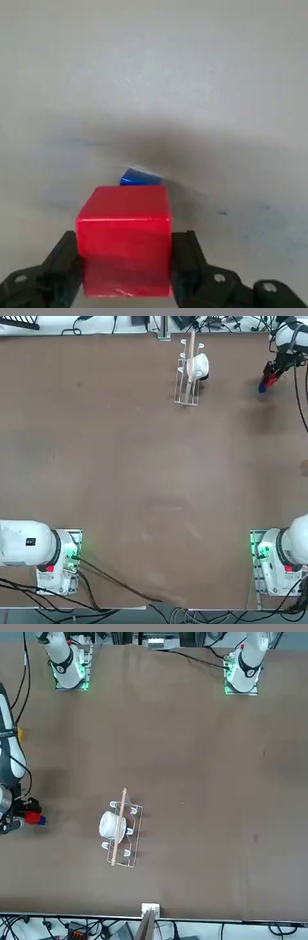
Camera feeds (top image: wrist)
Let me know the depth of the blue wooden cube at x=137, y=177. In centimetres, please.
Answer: 21.3 cm
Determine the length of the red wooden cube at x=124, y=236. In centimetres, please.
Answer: 6.1 cm
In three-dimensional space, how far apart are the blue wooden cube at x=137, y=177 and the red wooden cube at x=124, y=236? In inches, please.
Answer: 3.9 in
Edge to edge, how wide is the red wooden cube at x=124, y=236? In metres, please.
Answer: 0.043 m
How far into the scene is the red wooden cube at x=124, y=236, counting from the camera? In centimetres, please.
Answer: 11.7 cm
